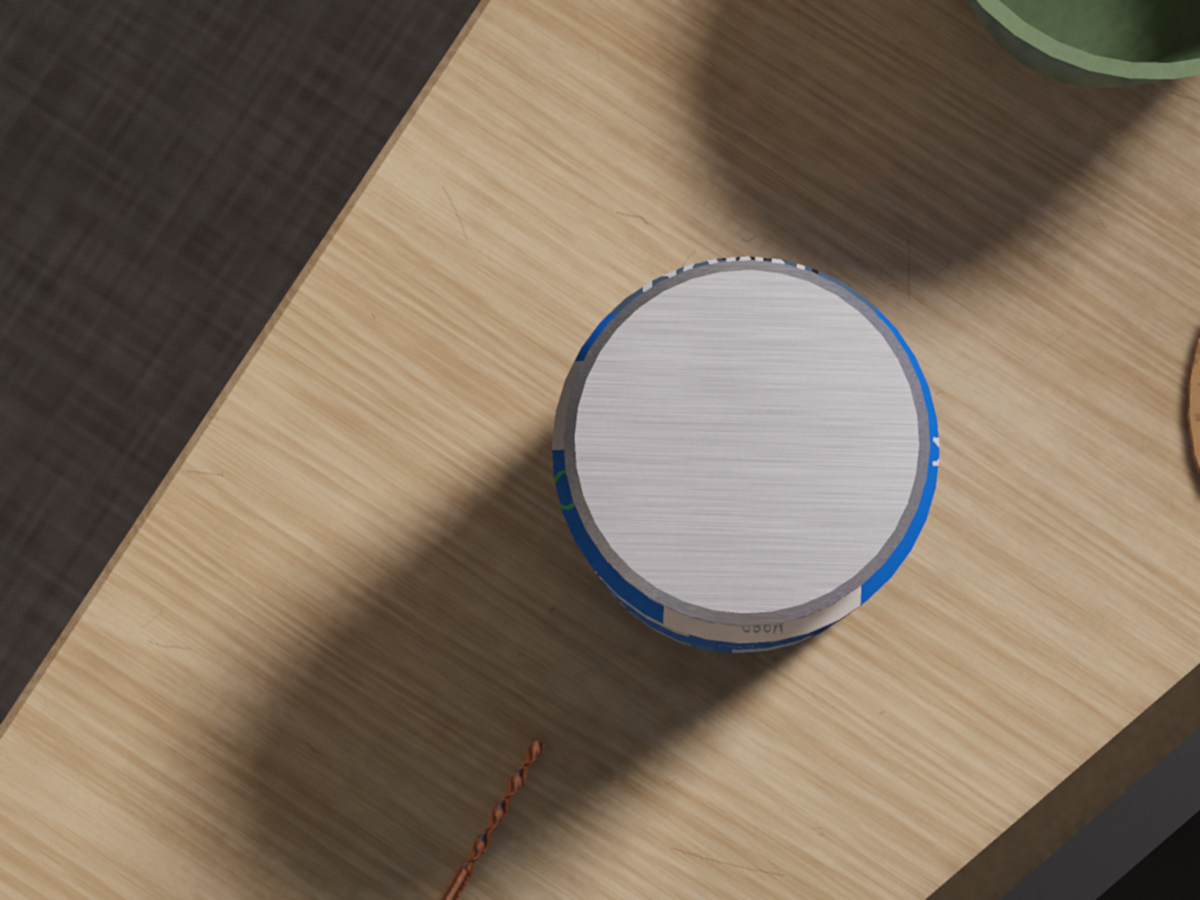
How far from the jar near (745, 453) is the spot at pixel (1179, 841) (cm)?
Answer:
17.5
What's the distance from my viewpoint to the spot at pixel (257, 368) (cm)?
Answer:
81.4
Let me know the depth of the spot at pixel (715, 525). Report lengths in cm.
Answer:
67.3
